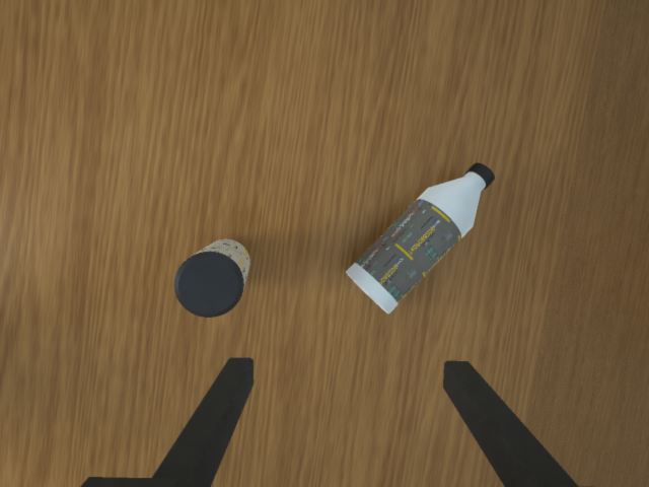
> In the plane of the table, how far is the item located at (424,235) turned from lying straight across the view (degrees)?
45°
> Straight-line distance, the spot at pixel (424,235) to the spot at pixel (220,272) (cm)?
21.4 centimeters
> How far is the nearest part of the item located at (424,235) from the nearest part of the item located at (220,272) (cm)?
10.8 centimeters
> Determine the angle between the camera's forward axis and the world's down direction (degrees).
11°
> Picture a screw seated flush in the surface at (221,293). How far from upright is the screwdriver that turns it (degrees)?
0°
